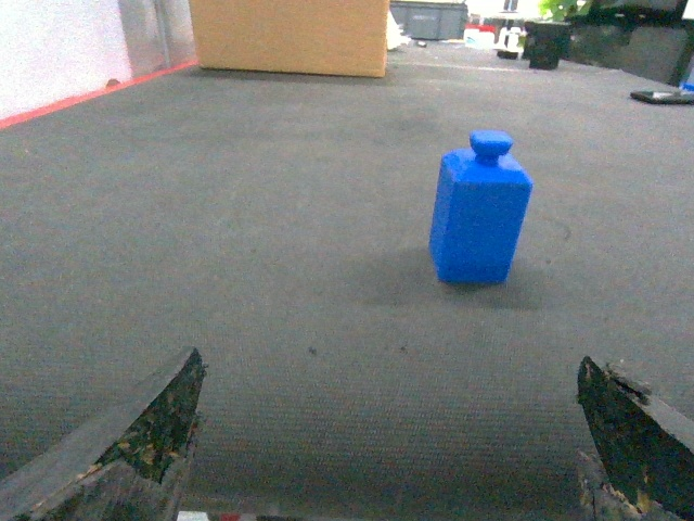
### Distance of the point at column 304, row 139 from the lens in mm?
567mm

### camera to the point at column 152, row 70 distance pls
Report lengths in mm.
1048mm

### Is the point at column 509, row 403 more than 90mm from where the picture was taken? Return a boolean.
true

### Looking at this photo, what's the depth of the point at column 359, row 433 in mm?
198mm

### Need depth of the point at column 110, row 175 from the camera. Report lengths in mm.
434mm

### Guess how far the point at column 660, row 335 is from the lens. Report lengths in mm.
251mm

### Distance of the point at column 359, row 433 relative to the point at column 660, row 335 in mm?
185mm

